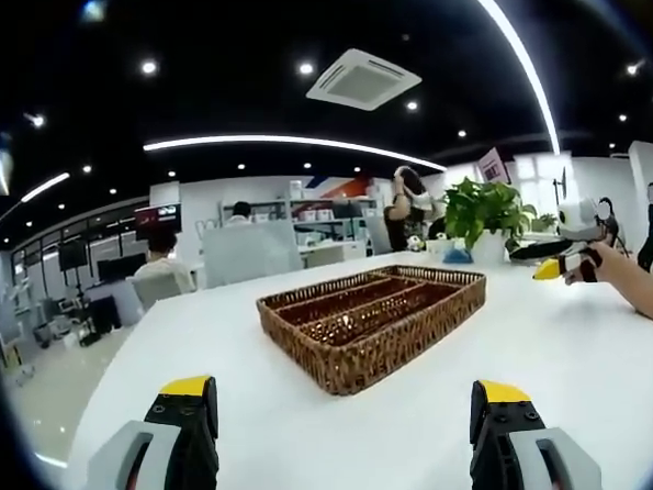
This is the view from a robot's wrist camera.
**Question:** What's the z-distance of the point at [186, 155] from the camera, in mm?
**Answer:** 3755 mm

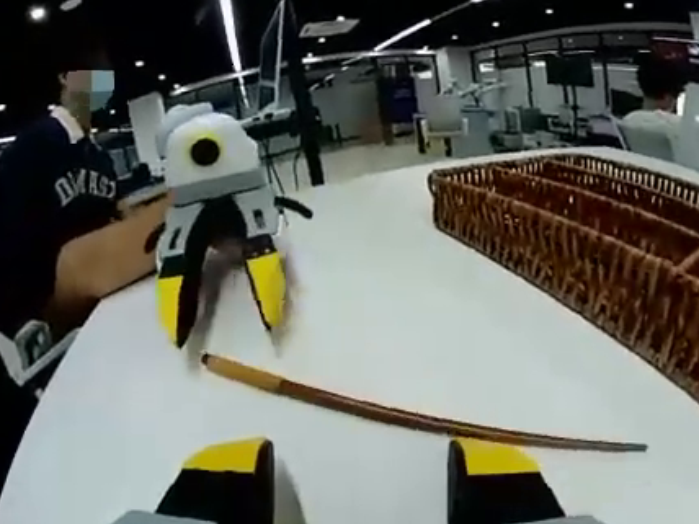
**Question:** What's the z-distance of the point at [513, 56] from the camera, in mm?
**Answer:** 4815 mm

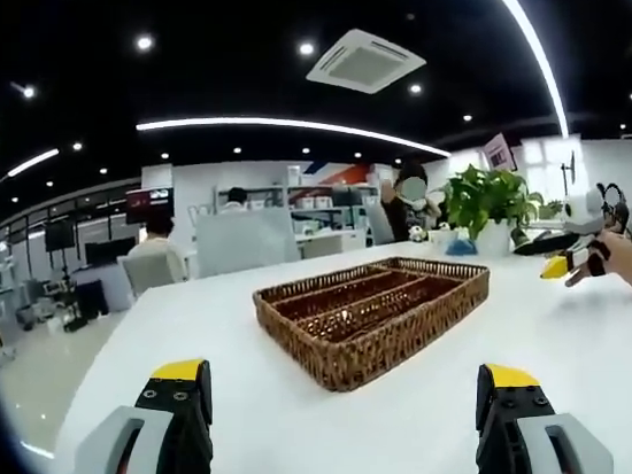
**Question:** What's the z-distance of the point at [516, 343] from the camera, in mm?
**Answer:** 186 mm

